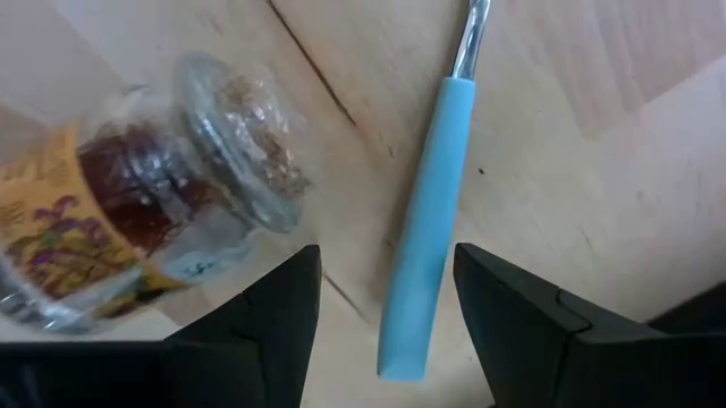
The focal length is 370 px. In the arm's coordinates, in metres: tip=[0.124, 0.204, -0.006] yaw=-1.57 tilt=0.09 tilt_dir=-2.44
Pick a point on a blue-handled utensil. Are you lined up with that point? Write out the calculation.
Blue-handled utensil: at (425, 228)
Where the gripper would land: (396, 263)
Offset right in the image ~ 0.007 m
Offset up in the image ~ 0.014 m
Image right, in the arm's axes = (cos(yaw), sin(yaw)) = (cos(-1.57), sin(-1.57)) = (0.001, -1.000)
Image up, in the arm's axes = (-sin(yaw), cos(yaw)) = (1.000, 0.001)
Move = offset right * image right + offset up * image up = 0.007 * (0.001, -1.000) + 0.014 * (1.000, 0.001) = (0.014, -0.007) m
Goal = tip + move = (0.124, 0.204) + (0.014, -0.007) = (0.138, 0.197) m
Distance to move = sqrt(0.014**2 + (-0.007)**2) = 0.016 m
Lined up (within 0.02 m)? 0.016 < 0.02, so yes
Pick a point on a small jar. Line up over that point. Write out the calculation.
Small jar: at (137, 228)
Where the gripper would land: (396, 263)
Offset right in the image ~ -0.053 m
Offset up in the image ~ 0.030 m
Image right, in the arm's axes = (cos(yaw), sin(yaw)) = (cos(-1.57), sin(-1.57)) = (0.001, -1.000)
Image up, in the arm's axes = (-sin(yaw), cos(yaw)) = (1.000, 0.001)
Move = offset right * image right + offset up * image up = -0.053 * (0.001, -1.000) + 0.030 * (1.000, 0.001) = (0.030, 0.053) m
Goal = tip + move = (0.124, 0.204) + (0.030, 0.053) = (0.154, 0.257) m
Distance to move = sqrt(0.030**2 + 0.053**2) = 0.061 m
Already lined up (within 0.02 m)? 0.061 >= 0.02, so no
